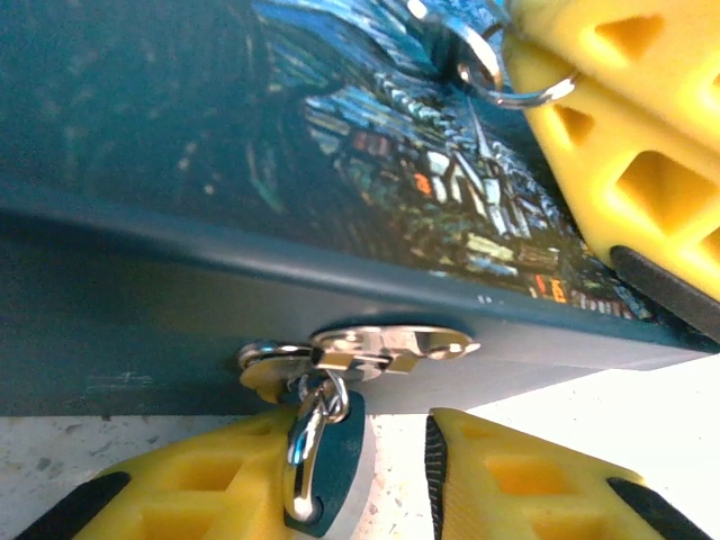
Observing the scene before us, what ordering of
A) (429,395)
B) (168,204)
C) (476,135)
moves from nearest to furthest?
(168,204) → (476,135) → (429,395)

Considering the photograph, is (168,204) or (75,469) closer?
(168,204)

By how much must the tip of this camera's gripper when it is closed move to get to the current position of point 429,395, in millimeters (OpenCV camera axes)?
(16, -4, 13)

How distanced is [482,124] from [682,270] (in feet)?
0.11

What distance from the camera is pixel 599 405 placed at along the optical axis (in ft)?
0.61

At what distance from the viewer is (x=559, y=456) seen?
0.07m

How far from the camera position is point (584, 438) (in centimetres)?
17.0

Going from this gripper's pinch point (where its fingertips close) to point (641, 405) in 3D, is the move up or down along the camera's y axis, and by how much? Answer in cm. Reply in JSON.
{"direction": "down", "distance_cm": 3.1}

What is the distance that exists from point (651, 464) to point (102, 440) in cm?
21.3

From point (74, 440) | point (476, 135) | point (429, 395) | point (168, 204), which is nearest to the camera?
point (168, 204)

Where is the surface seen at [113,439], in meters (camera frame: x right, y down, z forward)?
(-0.048, 0.033, 0.085)

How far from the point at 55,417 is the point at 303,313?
0.227 feet

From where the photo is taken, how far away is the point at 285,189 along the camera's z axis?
0.04 metres

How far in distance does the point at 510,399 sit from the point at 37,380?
0.14 meters

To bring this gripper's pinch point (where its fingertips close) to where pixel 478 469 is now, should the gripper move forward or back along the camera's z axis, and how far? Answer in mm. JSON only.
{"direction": "back", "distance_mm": 28}

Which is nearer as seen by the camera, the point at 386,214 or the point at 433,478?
the point at 386,214

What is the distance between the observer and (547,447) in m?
0.07

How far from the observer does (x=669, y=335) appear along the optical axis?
0.225ft

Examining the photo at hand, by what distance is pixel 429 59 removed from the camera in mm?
63

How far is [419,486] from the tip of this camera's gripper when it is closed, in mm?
39

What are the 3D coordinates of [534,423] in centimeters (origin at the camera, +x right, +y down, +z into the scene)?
(6.3, 5.6, 15.8)

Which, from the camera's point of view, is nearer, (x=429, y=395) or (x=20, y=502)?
(x=20, y=502)

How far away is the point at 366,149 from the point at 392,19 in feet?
0.10

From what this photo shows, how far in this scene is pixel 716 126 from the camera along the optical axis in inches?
1.86

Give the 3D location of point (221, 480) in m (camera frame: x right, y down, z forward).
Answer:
(-0.023, 0.034, 0.071)

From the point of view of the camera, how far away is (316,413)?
0.214 ft

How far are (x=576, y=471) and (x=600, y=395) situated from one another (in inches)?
5.87
